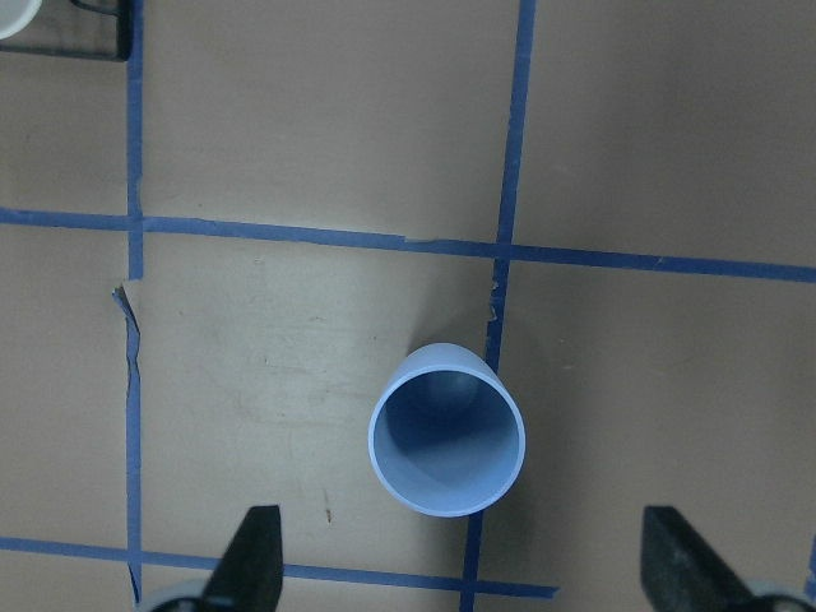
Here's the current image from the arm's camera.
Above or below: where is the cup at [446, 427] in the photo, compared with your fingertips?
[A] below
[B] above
[B]
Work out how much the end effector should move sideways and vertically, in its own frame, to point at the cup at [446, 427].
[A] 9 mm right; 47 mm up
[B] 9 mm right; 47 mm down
[B]
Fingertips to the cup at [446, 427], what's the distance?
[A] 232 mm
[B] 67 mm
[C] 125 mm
[A]
